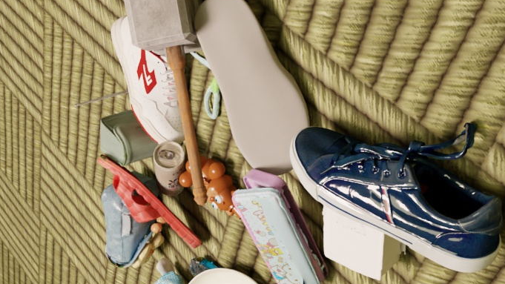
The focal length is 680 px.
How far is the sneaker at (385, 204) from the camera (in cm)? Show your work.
Edge pixels: (312, 197), (498, 198)
Real size parallel to the image plane ≈ 22.1 cm
Size in pixels = √((498 − 312)² + (198 − 197)²) = 186 px
Depth = focal length × real size ÷ size in pixels = 680 × 22.1 ÷ 186 = 80.8 cm
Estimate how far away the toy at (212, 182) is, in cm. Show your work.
Edge pixels: (179, 175), (237, 214)
Real size parallel to the image plane ≈ 11.9 cm
Size in pixels = √((237 − 179)² + (214 − 175)²) = 70 px
Depth = focal length × real size ÷ size in pixels = 680 × 11.9 ÷ 70 = 115.6 cm
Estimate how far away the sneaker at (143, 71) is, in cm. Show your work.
Edge pixels: (126, 17), (164, 142)
Real size parallel to the image plane ≈ 22.0 cm
Size in pixels = √((164 − 126)² + (142 − 17)²) = 131 px
Depth = focal length × real size ÷ size in pixels = 680 × 22.0 ÷ 131 = 114.2 cm
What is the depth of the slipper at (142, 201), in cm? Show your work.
Edge pixels: (101, 156), (194, 248)
Real size parallel to the image plane ≈ 23.9 cm
Size in pixels = √((194 − 101)² + (248 − 156)²) = 131 px
Depth = focal length × real size ÷ size in pixels = 680 × 23.9 ÷ 131 = 124.1 cm
